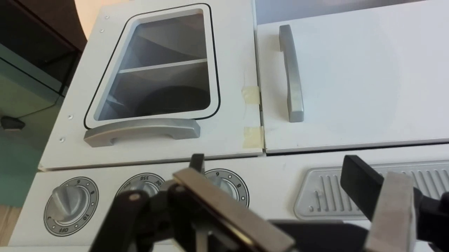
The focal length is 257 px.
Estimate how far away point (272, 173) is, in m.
0.229
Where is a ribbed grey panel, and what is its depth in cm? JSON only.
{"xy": [325, 196], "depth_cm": 20.8}
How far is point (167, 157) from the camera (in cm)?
25.5
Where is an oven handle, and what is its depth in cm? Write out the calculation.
Pixel: (142, 130)
Edges: (84, 136), (199, 126)
Span in the image = √((199 − 84)² + (136 − 126)²) = 115 px
Real span ≈ 12.0 cm
Depth = focal length × real span ÷ span in the image = 257 × 12.0 ÷ 115 = 26.8 cm
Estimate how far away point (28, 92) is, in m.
1.201
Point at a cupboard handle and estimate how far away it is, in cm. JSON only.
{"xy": [292, 73], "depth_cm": 24.5}
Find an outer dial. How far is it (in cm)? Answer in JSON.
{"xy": [67, 203], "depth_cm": 24.1}
